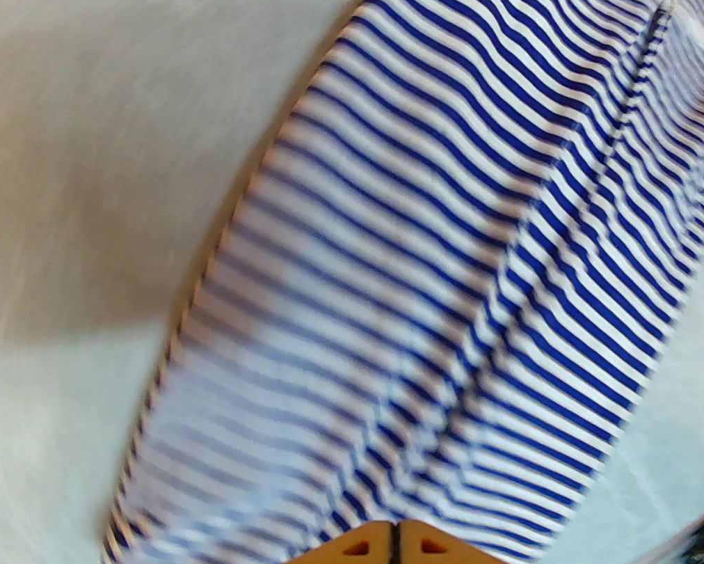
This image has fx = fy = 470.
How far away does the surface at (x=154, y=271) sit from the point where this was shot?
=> about 0.136 m
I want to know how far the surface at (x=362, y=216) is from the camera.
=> about 0.150 m
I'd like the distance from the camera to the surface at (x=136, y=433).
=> about 0.144 m
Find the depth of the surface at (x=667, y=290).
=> about 0.196 m
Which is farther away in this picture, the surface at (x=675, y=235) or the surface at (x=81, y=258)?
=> the surface at (x=675, y=235)
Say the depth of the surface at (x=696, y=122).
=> about 0.183 m
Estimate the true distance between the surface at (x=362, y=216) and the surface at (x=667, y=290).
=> about 0.164 m
